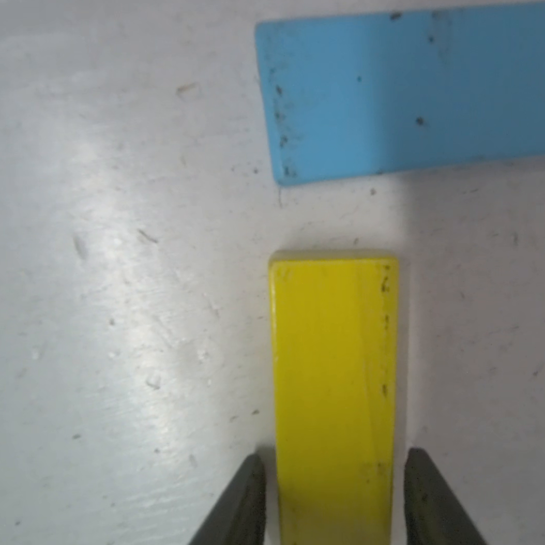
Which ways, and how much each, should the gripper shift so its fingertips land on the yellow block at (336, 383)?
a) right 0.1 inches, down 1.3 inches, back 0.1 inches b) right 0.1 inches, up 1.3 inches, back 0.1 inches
b
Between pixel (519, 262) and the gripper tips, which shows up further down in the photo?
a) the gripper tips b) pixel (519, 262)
a
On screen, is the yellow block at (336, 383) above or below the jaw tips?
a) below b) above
b
